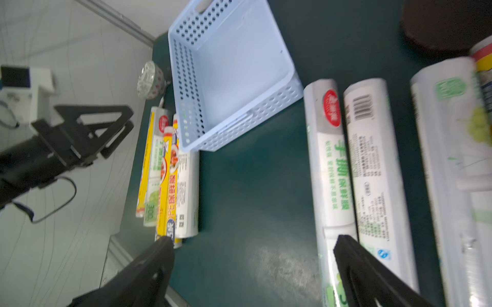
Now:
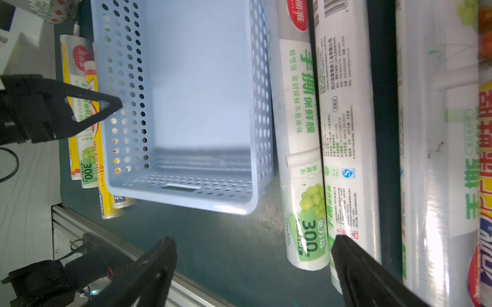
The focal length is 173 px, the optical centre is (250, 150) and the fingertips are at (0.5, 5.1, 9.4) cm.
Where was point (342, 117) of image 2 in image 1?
[374, 201]
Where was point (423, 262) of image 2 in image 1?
out of view
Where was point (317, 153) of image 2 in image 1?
[352, 229]
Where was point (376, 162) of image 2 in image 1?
[412, 247]
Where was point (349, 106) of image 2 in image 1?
[380, 193]
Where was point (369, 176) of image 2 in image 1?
[406, 260]
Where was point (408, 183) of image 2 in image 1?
[447, 274]
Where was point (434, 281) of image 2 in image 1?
out of view
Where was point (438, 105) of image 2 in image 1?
[464, 204]
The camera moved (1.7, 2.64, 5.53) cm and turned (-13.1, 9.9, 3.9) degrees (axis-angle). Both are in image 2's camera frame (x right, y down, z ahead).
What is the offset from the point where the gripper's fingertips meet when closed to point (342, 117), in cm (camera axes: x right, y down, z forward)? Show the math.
In image 1: (374, 201)
Lens distortion: small, but non-square pixels can throw off triangulation
Estimated depth ~ 16.2 cm
Right of the camera ~ 8.6 cm
Down from the camera ~ -2.8 cm
From the fingertips = (right, down, depth) - fingertips = (8.6, -2.8, 16.2) - (0.5, 5.1, 9.4) = (8.1, -7.9, 6.8) cm
Would the fingertips close on that exact spot? no
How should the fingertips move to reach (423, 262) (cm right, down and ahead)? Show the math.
In image 1: out of view, so can't triangulate
Estimated depth ~ 14.8 cm
Right of the camera ~ 14.8 cm
Down from the camera ~ 9.1 cm
From the fingertips = (right, down, depth) - fingertips = (14.8, 9.1, 14.8) - (0.5, 5.1, 9.4) = (14.3, 4.0, 5.4) cm
Would the fingertips close on that exact spot? no
